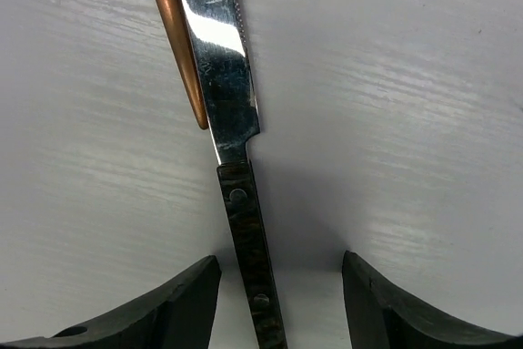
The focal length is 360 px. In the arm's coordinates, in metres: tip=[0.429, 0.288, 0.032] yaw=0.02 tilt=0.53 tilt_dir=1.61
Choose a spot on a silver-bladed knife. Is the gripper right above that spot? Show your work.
Silver-bladed knife: at (205, 18)
Spot straight below the gripper: (280, 257)
Error right in the image ≈ -0.020 m
Error up in the image ≈ 0.088 m
Image right, in the arm's axes = (cos(yaw), sin(yaw)) = (cos(0.02), sin(0.02)) = (1.000, 0.020)
Image up, in the arm's axes = (-sin(yaw), cos(yaw)) = (-0.020, 1.000)
Move = error right × image right + error up × image up = -0.020 × (1.000, 0.020) + 0.088 × (-0.020, 1.000) = (-0.022, 0.088) m
Goal = tip + move = (0.429, 0.288) + (-0.022, 0.088) = (0.407, 0.376) m
Distance to move = √((-0.022)² + 0.088²) = 0.091 m
Lined up (within 0.02 m)? 0.091 ≥ 0.02, so no
